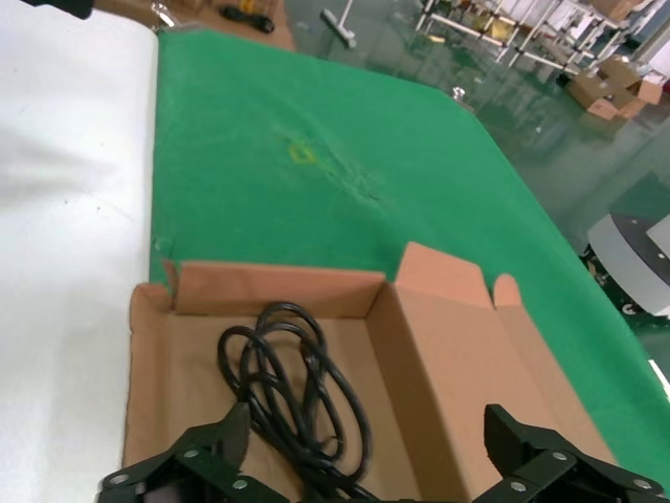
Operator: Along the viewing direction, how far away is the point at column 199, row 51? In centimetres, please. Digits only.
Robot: 60.1
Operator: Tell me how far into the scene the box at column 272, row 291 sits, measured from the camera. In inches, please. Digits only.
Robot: 13.2
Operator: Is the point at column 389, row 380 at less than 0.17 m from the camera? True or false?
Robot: false
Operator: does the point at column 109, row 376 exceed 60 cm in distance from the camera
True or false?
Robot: false
